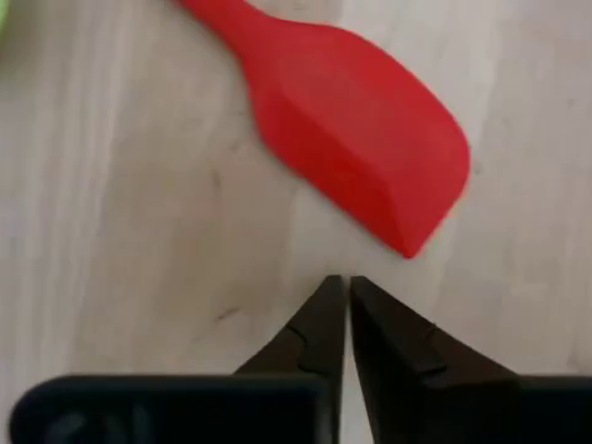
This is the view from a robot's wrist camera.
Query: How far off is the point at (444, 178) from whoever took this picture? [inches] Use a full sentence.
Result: The point at (444, 178) has a depth from the camera of 4.2 in.
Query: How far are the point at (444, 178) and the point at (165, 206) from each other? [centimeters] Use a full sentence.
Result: The point at (444, 178) and the point at (165, 206) sit about 7.4 cm from each other.
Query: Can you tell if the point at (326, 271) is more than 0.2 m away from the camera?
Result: no
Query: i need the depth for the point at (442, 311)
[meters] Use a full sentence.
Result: The distance from the camera to the point at (442, 311) is 0.120 m.
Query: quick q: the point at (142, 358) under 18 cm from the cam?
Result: yes
